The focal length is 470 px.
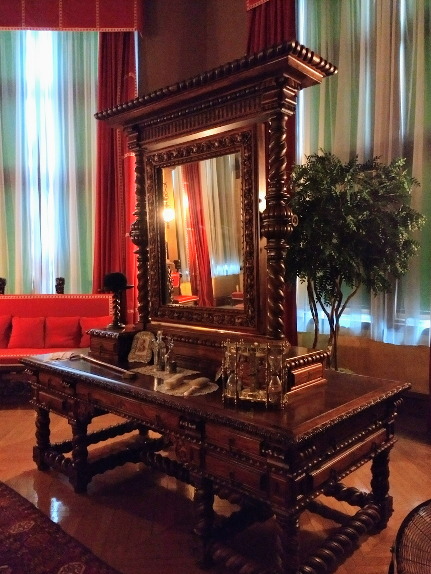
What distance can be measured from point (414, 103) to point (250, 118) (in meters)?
2.00

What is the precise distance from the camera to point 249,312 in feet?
7.11

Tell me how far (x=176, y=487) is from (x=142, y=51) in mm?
4170

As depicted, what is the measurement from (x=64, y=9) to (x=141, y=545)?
483 cm

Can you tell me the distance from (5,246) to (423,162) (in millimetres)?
4166

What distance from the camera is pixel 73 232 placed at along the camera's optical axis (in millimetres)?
5099

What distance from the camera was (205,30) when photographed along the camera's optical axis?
193 inches

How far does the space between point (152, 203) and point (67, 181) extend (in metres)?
2.82

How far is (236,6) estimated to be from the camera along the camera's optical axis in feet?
14.8

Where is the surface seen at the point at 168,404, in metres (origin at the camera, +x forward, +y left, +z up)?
(1.88, 0.19, -0.46)

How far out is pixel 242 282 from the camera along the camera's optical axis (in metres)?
2.21

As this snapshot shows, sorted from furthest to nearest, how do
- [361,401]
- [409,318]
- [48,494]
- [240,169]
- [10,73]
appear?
[10,73]
[409,318]
[48,494]
[240,169]
[361,401]

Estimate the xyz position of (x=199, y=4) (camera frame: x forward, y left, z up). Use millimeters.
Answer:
(4882, 170, 2922)

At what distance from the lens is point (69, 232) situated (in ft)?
16.8

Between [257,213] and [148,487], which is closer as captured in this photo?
[257,213]

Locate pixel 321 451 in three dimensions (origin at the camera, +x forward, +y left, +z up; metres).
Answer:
(1.68, -0.38, -0.58)

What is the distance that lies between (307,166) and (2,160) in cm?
347

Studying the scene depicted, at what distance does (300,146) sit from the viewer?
4024mm

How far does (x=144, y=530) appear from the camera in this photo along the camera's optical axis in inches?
89.4

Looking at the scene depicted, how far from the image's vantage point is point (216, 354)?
88.4 inches

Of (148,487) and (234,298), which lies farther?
(148,487)

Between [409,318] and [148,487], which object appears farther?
[409,318]

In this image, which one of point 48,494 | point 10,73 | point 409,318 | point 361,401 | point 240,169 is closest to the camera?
point 361,401
